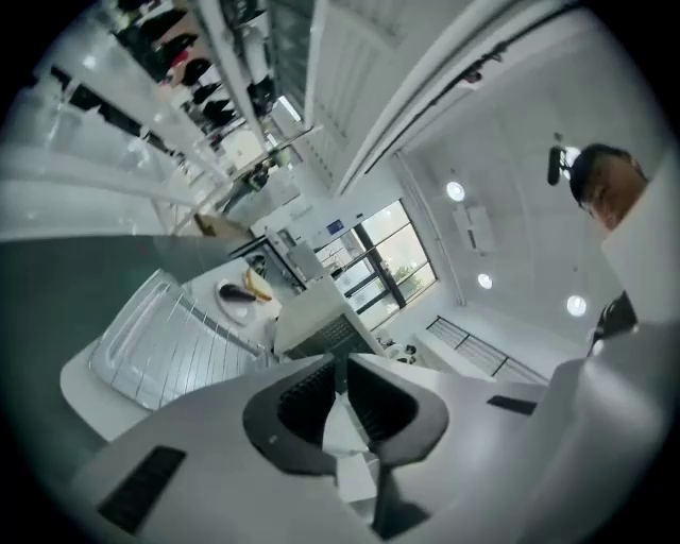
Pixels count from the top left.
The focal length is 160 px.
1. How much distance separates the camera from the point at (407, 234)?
514.5 cm.
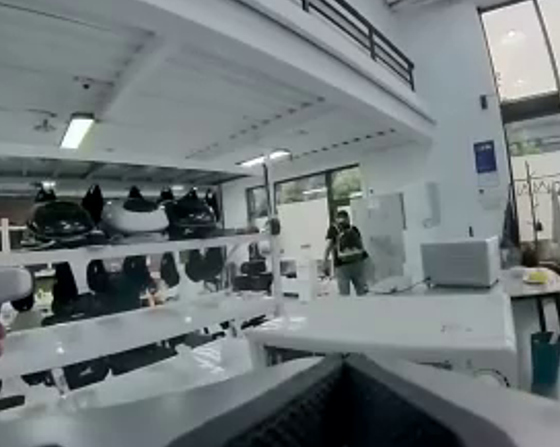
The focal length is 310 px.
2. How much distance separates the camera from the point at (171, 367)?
203.3 cm.
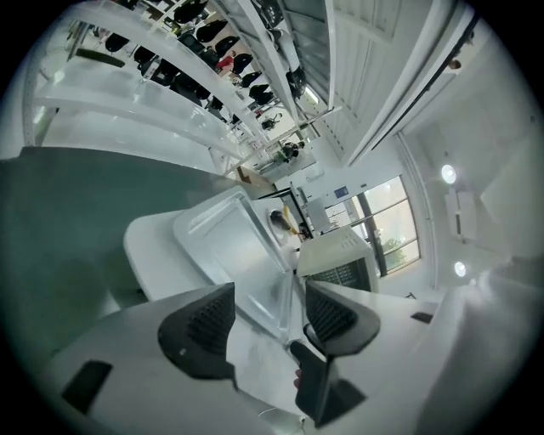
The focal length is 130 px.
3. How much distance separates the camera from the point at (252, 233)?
31.2 cm.
